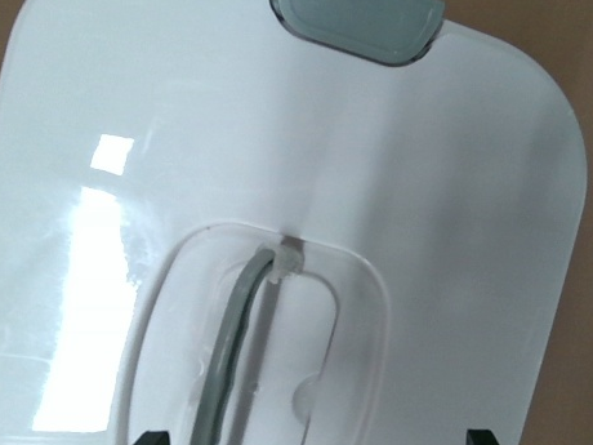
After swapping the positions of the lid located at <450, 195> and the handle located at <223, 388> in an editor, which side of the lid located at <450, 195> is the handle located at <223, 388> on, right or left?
right

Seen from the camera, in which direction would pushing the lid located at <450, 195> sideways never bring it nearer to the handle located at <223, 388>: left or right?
right

